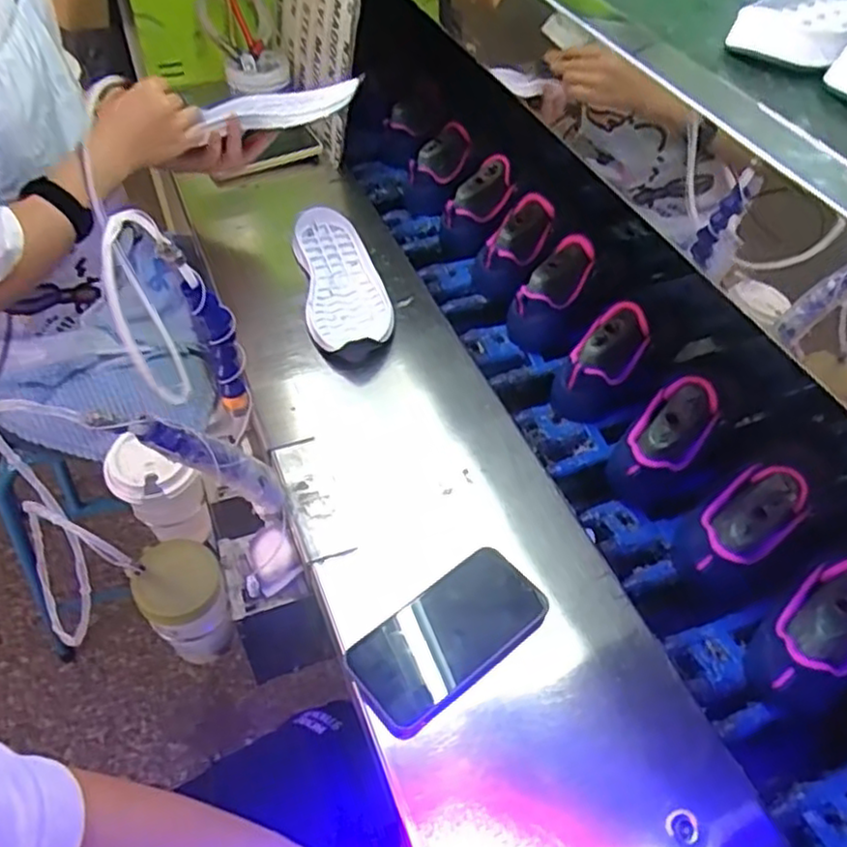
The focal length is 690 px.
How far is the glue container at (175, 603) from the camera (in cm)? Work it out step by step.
Opposite edges: (187, 540), (187, 662)
Real span ≈ 11.6 cm
Span in the image = 662 - 540 = 122 px
Distance from the camera = focal length · real span / span in the image = 690 · 11.6 / 122 = 65.6 cm
